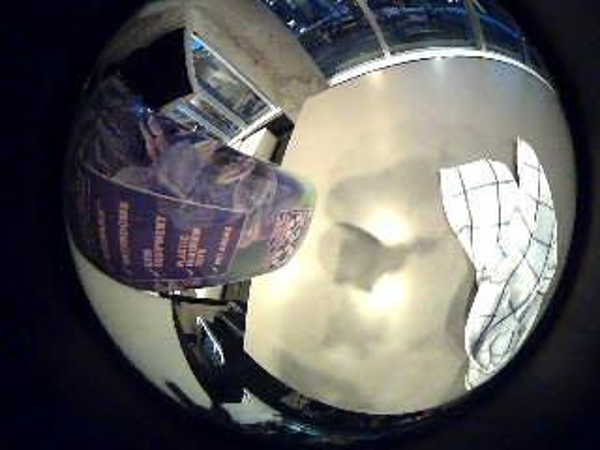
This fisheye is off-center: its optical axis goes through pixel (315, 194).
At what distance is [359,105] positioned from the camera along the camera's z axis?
0.361 meters

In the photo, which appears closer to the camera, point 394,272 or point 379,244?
point 394,272

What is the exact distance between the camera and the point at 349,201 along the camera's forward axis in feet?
0.856

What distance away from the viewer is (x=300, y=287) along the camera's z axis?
235 millimetres

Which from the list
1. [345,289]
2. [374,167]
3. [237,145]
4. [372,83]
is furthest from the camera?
[237,145]

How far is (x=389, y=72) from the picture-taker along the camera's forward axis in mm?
361

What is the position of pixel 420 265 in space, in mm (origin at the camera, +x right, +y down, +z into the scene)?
(143, 108, 154)

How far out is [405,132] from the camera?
0.250 meters

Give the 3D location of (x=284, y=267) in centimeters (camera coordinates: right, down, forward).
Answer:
(-7.6, 17.1, 27.5)

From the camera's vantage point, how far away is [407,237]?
18.1 centimetres

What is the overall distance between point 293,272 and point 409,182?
0.277 metres

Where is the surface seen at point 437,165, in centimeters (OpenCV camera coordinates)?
(20.0, -3.7, 19.1)

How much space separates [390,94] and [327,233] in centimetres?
38.9

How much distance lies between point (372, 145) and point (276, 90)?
127.7cm

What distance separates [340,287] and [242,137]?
9.436ft

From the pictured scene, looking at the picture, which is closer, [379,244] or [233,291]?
[379,244]

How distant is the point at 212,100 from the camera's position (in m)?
1.942

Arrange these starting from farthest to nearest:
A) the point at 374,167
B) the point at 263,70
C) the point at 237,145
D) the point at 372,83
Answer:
the point at 237,145 → the point at 263,70 → the point at 372,83 → the point at 374,167

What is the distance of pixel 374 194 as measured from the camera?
240 mm

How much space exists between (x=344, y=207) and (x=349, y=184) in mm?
47

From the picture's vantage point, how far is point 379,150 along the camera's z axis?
0.881 ft

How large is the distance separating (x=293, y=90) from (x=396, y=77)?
1.094m
